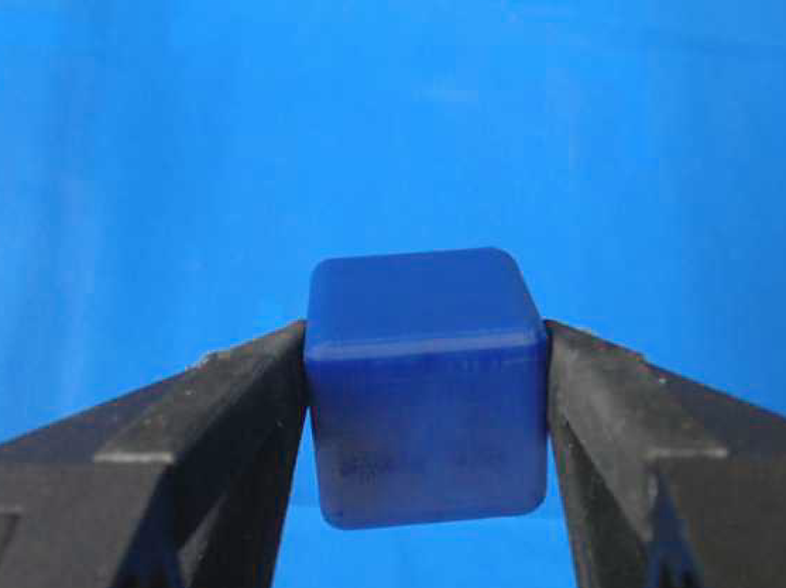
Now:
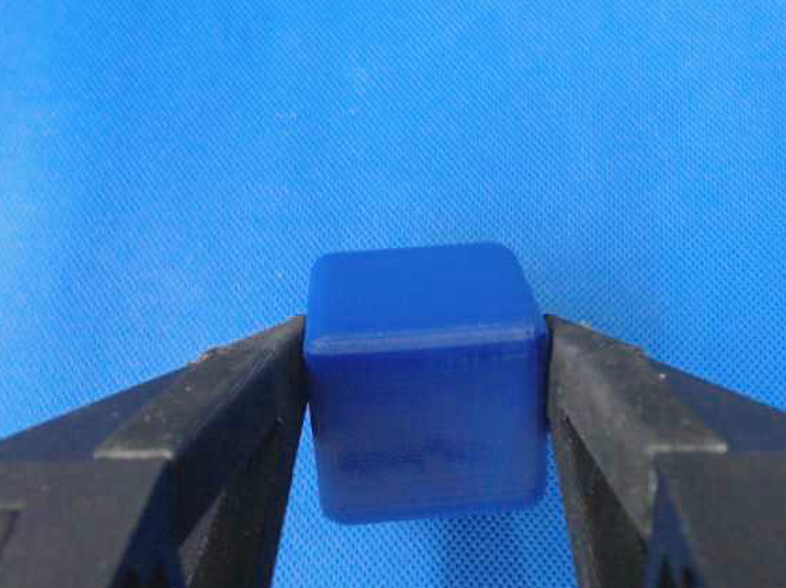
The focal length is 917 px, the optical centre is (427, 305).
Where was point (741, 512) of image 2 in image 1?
on the gripper
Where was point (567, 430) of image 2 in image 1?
on the gripper
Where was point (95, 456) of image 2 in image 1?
on the gripper
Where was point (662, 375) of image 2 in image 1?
on the gripper
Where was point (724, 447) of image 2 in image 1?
on the gripper
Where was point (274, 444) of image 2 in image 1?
on the gripper
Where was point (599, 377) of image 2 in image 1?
on the gripper
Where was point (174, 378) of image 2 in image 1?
on the gripper
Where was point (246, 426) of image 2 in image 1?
on the gripper
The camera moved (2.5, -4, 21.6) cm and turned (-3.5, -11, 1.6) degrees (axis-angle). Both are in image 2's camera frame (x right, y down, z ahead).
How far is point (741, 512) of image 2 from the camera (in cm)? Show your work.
Match in image 1: it moves with the camera, so can't triangulate
Depth: about 7.9 cm
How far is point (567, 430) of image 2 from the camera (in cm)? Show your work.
Match in image 1: it moves with the camera, so can't triangulate
Depth: about 12.9 cm
